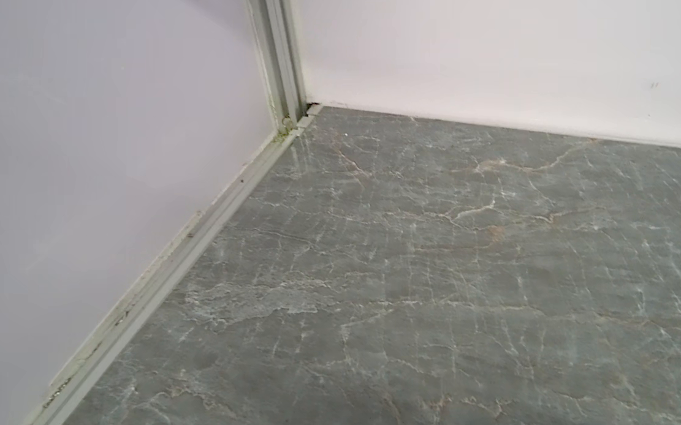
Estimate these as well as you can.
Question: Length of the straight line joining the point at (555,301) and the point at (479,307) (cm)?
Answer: approx. 5.1 cm

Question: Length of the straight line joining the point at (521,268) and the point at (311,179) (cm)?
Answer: approx. 20.1 cm

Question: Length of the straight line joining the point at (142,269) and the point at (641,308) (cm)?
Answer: approx. 38.6 cm

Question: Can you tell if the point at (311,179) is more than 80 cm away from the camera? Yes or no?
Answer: no

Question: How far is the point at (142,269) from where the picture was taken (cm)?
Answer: approx. 37.4 cm

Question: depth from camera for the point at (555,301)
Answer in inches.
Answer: approx. 10.3 in

